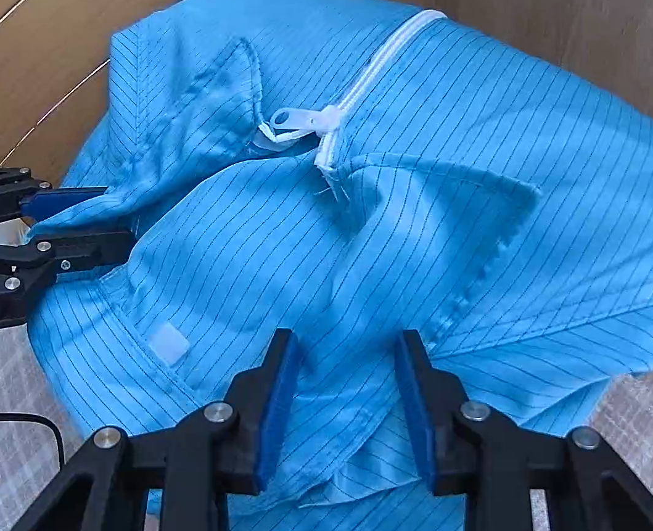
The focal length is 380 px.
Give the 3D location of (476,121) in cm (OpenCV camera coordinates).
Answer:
(5.1, -4.8, 11.4)

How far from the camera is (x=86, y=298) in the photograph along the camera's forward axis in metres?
0.143

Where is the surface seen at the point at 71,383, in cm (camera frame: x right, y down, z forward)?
(-10.5, 5.0, 12.4)

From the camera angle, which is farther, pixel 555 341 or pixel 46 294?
pixel 46 294

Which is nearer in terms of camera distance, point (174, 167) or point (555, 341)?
point (555, 341)

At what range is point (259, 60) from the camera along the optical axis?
15.8 centimetres

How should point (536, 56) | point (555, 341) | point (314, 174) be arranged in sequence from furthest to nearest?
point (536, 56)
point (314, 174)
point (555, 341)

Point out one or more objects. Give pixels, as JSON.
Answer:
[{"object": "garment", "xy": [497, 175]}, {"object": "black cable", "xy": [4, 417]}]

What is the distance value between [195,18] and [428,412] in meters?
0.235

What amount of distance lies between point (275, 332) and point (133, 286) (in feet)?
0.235

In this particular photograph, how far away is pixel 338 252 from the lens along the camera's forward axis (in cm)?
12.0

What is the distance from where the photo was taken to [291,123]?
5.37 inches

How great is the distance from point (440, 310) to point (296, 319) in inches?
1.75

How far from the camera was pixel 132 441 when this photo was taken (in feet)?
0.225

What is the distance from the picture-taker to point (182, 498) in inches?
2.04

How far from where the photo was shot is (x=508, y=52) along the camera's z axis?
125mm

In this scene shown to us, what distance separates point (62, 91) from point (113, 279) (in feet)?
0.689

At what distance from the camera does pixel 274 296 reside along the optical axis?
0.402ft
